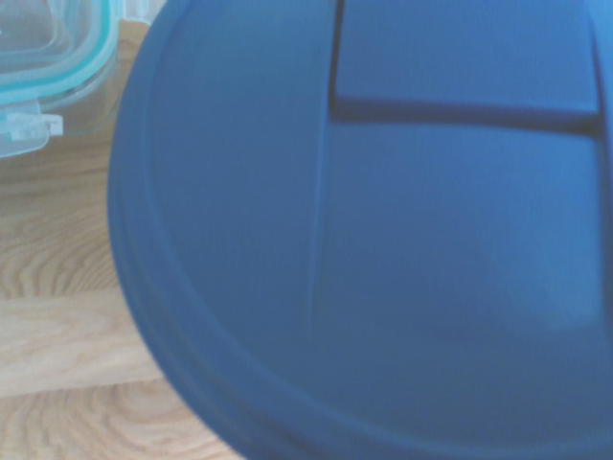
Prompt: Is the point at (52, 259) less than 680 millimeters away from where the picture was taken? (Y/N)
Response: Y

Prompt: If you measured straight from the point at (56, 429) to the point at (15, 210) with a ruler, what would you get?
Response: 128 millimeters

Prompt: Quick one: the point at (15, 210) or the point at (56, 429), which is farther out from the camera?
Response: The point at (15, 210)

Prompt: distance camera the point at (18, 373)
Response: 304 millimeters

Prompt: Estimate the distance from the camera to the point at (41, 135).
Response: 302 millimeters

Prompt: Tell me the distance from the viewpoint to the point at (33, 236).
Response: 334 millimeters

Prompt: how far between the point at (69, 215) and the point at (52, 259)
Response: 28 millimeters

Prompt: i need the depth for the point at (69, 215)
Response: 339 millimeters

